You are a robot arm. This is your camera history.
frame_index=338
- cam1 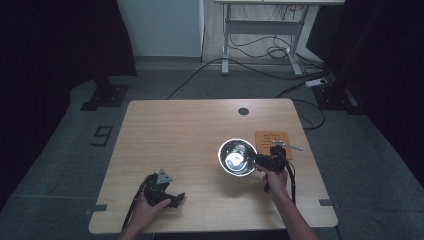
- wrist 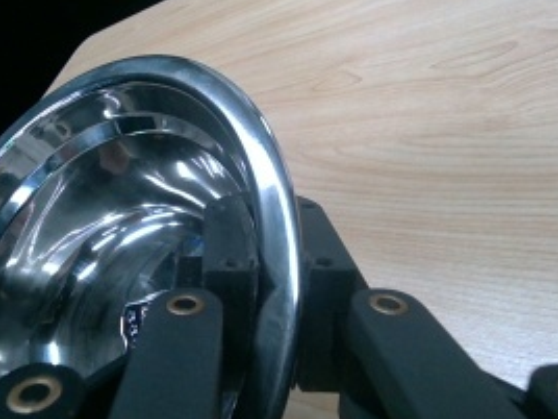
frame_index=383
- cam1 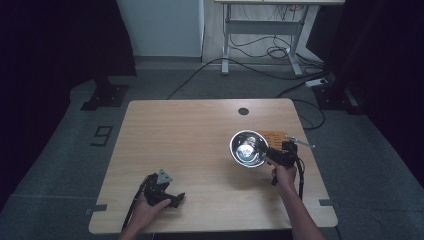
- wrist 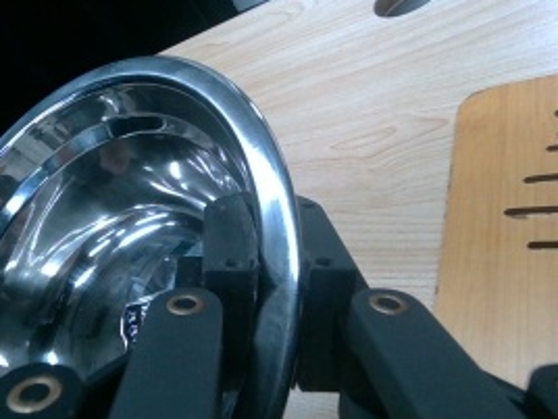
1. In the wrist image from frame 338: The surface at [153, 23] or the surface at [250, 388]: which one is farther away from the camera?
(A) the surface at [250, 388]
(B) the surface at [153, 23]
(B)
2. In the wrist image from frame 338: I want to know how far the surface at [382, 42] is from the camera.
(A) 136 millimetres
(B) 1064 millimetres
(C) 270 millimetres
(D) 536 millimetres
(C)
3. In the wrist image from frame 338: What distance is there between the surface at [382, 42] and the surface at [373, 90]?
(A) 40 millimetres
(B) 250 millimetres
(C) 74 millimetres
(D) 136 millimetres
(A)
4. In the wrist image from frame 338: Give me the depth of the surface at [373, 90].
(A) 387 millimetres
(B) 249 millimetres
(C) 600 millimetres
(B)
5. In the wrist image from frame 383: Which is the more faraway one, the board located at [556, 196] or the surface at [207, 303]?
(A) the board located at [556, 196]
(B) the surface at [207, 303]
(A)
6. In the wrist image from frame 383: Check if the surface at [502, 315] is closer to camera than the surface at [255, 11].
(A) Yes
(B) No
(A)
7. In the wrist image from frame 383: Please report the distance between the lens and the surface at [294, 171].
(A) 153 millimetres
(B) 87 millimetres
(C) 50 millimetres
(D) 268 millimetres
(D)
